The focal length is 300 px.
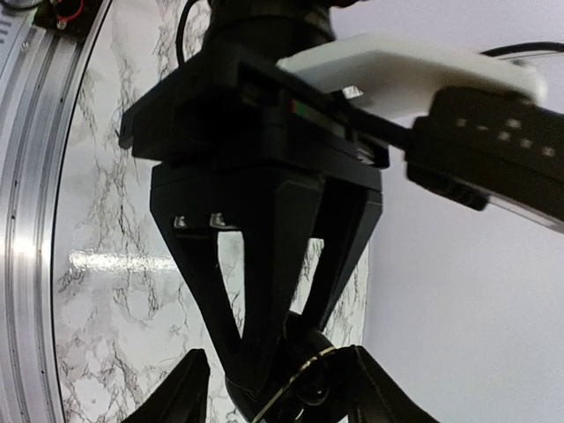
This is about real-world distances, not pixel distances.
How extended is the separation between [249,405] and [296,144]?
0.314 feet

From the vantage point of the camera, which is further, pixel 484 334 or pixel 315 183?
pixel 484 334

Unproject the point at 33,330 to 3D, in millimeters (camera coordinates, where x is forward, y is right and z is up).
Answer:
(212, -231, -117)

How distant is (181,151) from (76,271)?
0.251m

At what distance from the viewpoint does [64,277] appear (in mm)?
244

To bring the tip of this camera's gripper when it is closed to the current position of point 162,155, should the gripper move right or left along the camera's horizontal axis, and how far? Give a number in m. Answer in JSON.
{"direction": "left", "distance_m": 0.036}

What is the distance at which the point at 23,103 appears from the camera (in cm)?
21.2

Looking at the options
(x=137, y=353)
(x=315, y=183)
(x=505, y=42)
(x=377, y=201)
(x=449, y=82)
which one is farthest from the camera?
(x=505, y=42)

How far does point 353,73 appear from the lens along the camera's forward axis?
7.9cm

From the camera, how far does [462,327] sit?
0.604 metres

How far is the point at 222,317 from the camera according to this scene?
0.106 meters

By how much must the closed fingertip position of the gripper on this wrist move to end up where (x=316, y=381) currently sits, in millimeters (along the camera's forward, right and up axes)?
(-2, 13, -6)

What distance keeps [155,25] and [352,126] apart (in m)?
0.356

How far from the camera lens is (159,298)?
326 mm

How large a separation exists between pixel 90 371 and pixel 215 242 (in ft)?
0.889

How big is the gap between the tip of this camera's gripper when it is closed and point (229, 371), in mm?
21

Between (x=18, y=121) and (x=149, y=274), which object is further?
(x=149, y=274)

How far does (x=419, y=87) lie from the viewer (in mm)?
75

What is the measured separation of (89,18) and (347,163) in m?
0.342

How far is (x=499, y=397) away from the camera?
49.7cm

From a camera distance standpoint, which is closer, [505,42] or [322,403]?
[322,403]

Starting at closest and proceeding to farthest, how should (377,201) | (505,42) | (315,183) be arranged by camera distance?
(315,183) < (377,201) < (505,42)

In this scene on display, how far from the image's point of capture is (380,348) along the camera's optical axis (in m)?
0.730

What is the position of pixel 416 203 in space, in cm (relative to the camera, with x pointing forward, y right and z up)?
(73.0, 36.7, 1.6)

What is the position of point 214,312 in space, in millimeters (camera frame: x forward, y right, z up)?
(106, -22, -38)

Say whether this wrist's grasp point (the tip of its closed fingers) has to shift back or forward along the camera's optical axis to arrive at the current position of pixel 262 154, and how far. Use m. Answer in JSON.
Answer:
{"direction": "back", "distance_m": 0.021}

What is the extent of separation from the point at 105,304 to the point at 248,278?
0.266 metres
